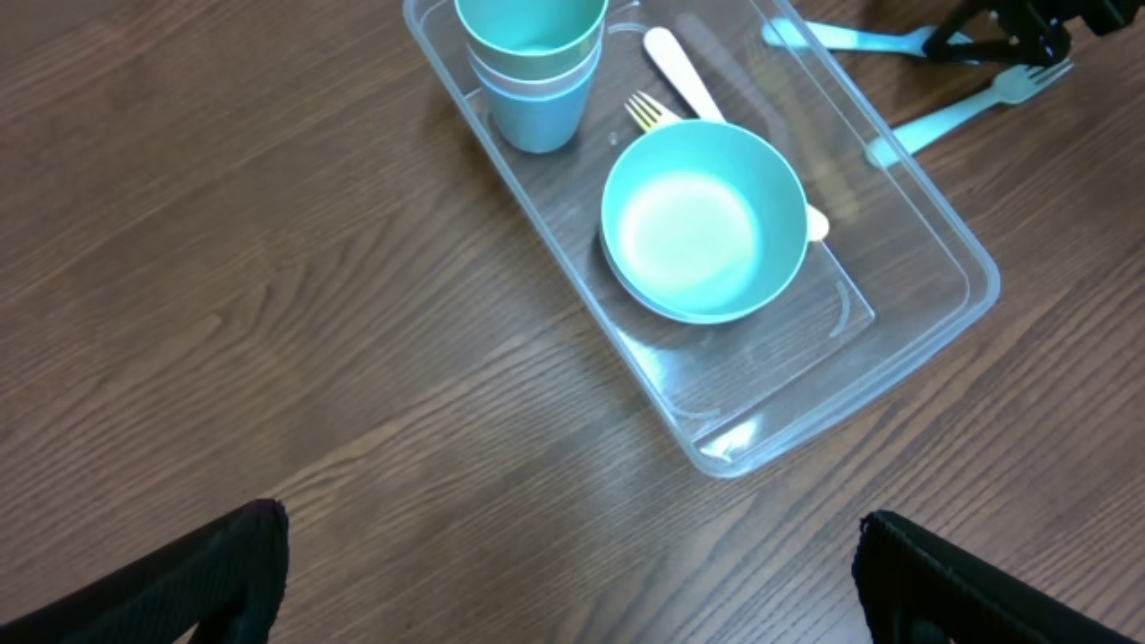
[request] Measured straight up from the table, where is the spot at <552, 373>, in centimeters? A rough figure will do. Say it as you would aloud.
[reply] Zero centimetres.
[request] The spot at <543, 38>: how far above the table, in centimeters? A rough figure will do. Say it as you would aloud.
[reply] Seven centimetres.
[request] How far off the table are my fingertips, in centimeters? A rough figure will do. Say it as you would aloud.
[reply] Twenty-eight centimetres.
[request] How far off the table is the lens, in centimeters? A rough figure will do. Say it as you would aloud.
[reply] Thirty-eight centimetres.
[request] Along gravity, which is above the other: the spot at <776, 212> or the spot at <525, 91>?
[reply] The spot at <525, 91>.
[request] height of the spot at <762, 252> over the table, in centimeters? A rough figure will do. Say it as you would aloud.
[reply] Three centimetres.
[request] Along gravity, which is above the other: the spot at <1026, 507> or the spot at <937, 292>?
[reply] The spot at <937, 292>.
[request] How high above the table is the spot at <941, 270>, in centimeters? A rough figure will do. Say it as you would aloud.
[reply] Eight centimetres.
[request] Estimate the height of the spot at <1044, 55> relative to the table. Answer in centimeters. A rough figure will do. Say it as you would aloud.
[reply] Eight centimetres.
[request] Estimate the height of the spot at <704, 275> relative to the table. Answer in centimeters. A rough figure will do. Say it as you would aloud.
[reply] Two centimetres.
